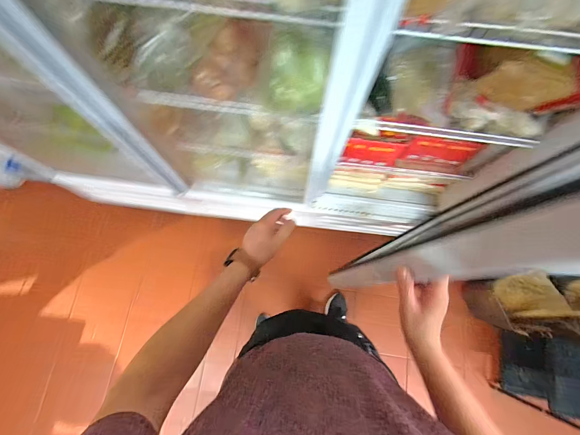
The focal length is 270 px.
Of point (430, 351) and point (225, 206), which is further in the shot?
point (225, 206)

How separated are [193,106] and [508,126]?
2.722 ft

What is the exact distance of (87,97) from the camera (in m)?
0.609

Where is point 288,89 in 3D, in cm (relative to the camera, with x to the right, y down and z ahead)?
(-0.3, -30.0, 64.0)

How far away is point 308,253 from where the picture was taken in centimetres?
149.9

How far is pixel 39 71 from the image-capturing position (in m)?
0.524

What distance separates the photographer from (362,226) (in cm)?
135.3

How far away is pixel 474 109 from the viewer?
26.84 inches

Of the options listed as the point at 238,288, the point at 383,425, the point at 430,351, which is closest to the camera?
the point at 383,425

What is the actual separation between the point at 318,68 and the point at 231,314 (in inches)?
51.06

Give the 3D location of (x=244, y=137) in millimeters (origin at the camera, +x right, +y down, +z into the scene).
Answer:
(-165, -291, 997)

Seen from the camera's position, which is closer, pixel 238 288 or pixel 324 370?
pixel 324 370

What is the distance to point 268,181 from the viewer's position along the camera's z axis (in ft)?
4.030

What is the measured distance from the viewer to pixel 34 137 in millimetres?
1099

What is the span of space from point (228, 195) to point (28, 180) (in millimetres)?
1173

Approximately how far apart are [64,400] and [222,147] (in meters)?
1.545

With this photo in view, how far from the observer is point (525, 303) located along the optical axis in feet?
3.987

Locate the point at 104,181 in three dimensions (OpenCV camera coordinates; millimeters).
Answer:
(-841, -163, 1240)

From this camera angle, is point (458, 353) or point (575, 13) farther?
point (458, 353)

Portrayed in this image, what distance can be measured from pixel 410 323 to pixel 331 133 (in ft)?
1.482

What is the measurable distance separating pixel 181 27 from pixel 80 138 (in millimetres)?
784

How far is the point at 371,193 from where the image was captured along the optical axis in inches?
48.02

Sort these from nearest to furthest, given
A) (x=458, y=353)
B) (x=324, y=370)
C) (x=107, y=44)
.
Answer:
(x=324, y=370), (x=107, y=44), (x=458, y=353)
